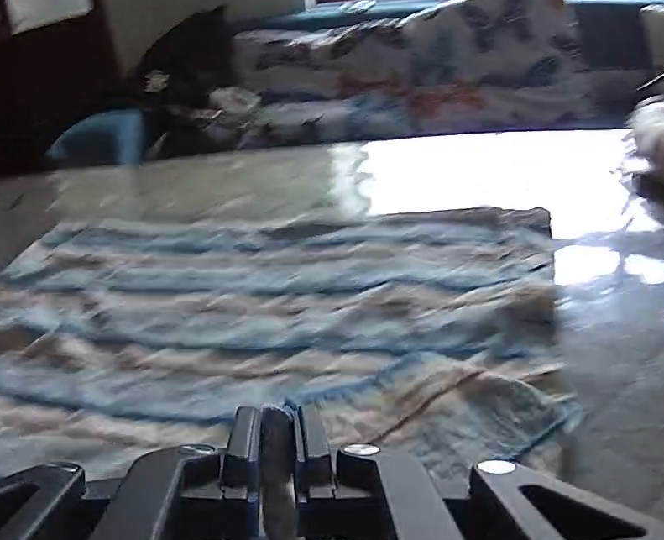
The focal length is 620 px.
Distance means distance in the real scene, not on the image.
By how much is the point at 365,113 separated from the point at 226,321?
60.62 inches

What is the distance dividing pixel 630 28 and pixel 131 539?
2186 millimetres

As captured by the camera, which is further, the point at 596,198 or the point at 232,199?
the point at 232,199

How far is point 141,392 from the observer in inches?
12.82

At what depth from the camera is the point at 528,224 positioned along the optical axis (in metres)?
0.439

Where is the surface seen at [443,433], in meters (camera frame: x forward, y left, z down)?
(0.264, -0.049, 0.071)

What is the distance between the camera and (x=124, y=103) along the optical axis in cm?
171.8

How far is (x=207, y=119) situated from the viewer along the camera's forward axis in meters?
1.674

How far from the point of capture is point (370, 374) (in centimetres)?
31.0

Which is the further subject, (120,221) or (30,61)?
(30,61)

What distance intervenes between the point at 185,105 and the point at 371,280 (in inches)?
58.05

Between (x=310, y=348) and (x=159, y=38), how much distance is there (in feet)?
6.731

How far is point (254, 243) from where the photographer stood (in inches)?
18.86

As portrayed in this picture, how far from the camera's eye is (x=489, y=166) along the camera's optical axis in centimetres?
57.0

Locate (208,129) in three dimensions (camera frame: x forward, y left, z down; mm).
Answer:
(1667, 335, -386)

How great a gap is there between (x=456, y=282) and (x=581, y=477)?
0.538 ft

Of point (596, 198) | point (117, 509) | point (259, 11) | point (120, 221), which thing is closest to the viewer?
point (117, 509)

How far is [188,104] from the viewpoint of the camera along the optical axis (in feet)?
5.672

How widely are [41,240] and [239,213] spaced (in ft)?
0.594

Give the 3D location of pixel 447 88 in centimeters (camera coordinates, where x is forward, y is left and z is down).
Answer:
(186.8, -36.3, -55.9)

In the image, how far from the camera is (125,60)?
7.418 feet

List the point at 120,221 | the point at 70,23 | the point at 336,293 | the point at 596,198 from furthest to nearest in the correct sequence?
the point at 70,23, the point at 120,221, the point at 596,198, the point at 336,293
